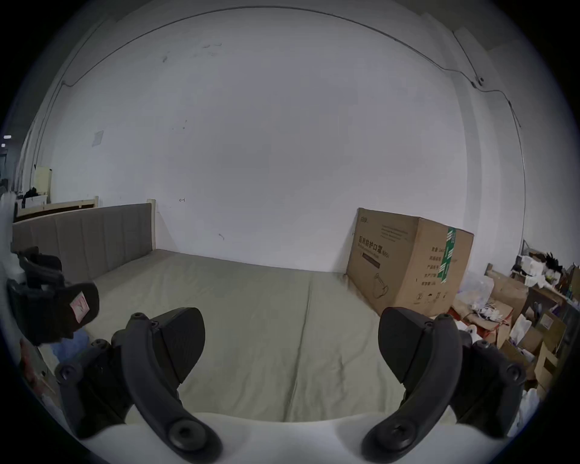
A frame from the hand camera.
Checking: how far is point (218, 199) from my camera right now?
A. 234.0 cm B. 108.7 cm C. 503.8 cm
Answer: B
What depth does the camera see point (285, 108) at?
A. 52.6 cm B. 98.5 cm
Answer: B
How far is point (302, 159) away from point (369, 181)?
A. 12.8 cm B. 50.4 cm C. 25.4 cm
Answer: B
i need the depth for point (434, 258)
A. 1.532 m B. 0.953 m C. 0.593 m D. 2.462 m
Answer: C
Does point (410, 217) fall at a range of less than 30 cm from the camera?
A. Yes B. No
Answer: B
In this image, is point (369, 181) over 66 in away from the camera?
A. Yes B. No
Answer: B
